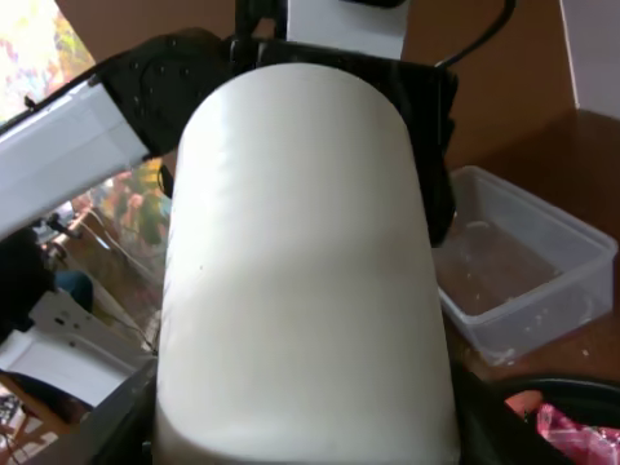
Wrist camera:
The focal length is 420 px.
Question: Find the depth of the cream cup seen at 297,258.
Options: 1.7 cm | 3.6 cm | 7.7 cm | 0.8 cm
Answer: 7.7 cm

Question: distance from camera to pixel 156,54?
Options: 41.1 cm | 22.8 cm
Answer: 22.8 cm

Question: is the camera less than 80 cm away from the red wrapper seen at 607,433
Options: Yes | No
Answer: Yes

